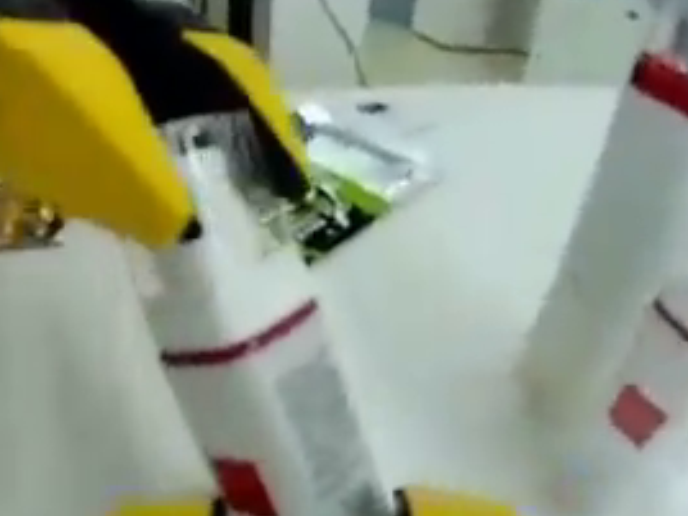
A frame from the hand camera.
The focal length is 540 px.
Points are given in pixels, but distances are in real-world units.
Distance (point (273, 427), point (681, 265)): 0.101 metres.
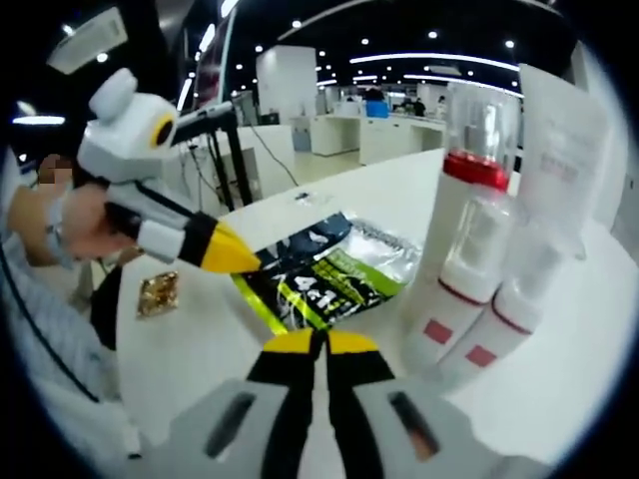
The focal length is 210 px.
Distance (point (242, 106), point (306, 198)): 4.697 metres.
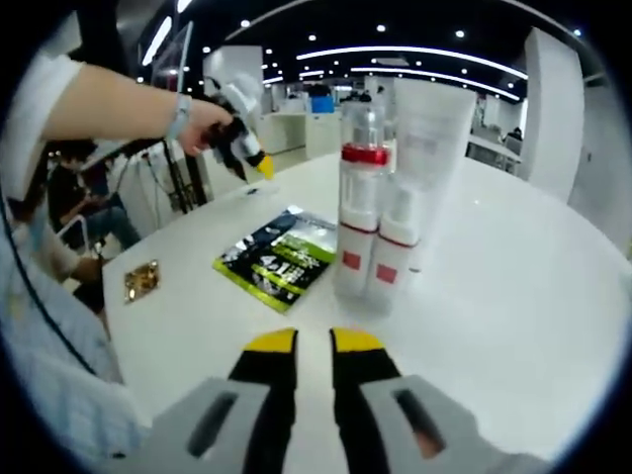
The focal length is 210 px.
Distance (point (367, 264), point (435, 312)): 0.099 metres.
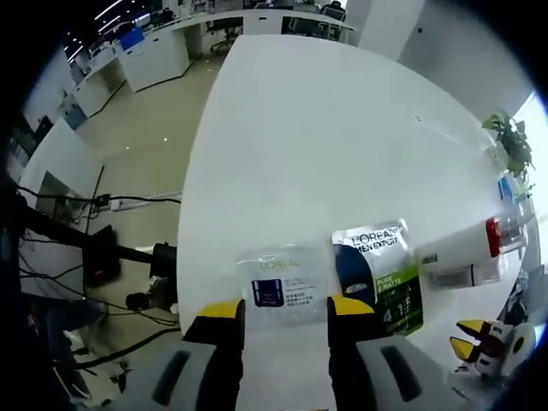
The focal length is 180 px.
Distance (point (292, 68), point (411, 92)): 0.406 metres.
